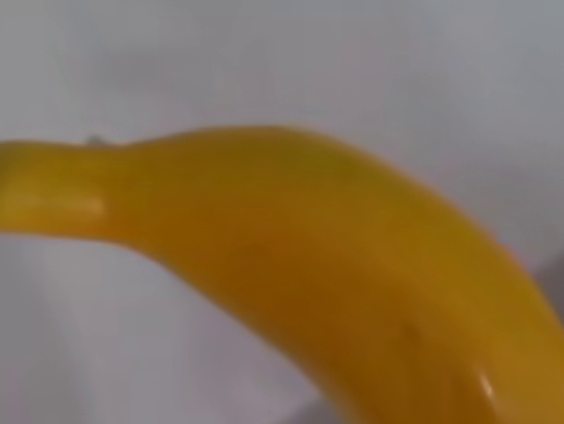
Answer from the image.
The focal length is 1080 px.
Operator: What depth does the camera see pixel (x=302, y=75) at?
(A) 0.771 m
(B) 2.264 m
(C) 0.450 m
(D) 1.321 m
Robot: (C)
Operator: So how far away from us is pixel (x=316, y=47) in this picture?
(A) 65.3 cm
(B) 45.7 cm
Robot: (B)
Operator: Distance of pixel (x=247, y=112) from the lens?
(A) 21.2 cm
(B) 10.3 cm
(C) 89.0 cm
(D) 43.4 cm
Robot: (D)
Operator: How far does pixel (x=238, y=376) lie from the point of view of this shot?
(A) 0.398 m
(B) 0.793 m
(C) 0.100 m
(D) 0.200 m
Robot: (A)
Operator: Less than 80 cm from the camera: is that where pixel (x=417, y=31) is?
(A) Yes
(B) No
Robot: (A)
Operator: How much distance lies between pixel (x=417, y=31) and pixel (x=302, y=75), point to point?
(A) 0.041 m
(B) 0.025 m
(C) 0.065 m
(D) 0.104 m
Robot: (C)
